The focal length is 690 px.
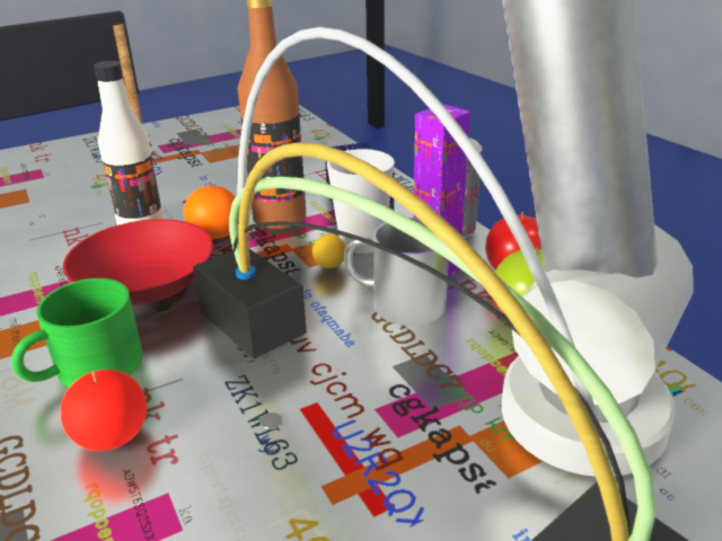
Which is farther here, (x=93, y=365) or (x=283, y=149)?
(x=93, y=365)

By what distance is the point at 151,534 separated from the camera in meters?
0.529

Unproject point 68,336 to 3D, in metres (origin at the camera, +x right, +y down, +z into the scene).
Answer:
(-0.271, 0.061, 0.638)

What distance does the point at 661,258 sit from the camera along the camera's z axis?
0.537 metres

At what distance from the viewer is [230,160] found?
115.4 cm

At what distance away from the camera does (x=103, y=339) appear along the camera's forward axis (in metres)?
0.651

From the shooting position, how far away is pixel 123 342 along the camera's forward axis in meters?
0.670

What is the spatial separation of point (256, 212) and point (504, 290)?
24.27 inches

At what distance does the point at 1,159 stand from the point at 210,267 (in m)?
0.661

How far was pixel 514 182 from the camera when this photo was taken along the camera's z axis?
9.368 feet

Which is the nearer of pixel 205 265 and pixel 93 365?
pixel 93 365

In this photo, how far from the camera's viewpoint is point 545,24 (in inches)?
17.49

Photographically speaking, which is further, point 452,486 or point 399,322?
point 399,322

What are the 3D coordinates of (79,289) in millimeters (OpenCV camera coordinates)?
(-287, 19, 703)

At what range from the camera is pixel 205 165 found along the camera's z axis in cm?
114.0

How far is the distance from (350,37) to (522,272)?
0.315 metres

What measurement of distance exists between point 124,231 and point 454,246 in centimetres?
59.5
